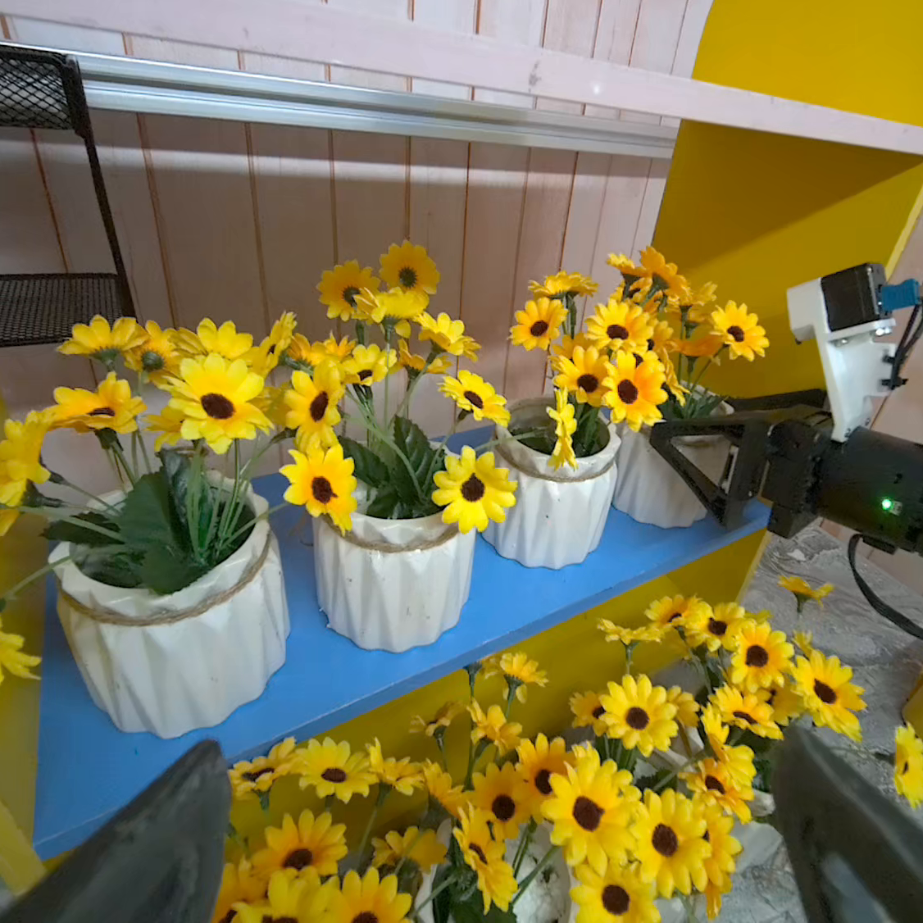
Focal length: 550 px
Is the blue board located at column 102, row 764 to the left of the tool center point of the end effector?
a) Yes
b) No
a
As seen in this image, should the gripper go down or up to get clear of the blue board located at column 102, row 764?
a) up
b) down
a
